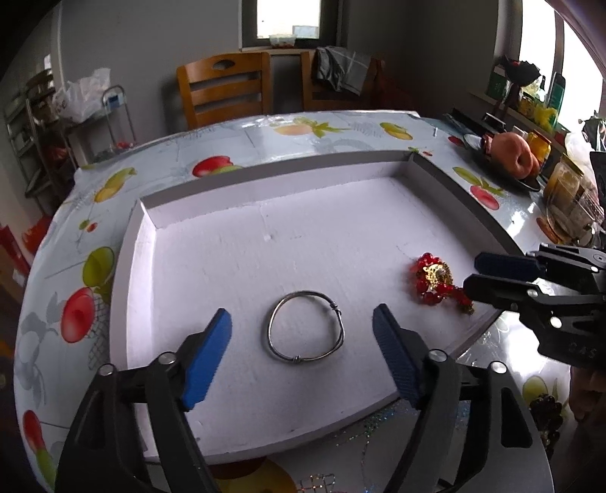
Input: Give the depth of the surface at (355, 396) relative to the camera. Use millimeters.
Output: 107
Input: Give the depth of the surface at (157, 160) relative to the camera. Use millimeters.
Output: 283
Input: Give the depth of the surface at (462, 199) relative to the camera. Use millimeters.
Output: 192
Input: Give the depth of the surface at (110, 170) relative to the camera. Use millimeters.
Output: 278
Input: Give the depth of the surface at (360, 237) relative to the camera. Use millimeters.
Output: 185
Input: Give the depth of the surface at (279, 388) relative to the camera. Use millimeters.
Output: 109
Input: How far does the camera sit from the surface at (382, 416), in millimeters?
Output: 100
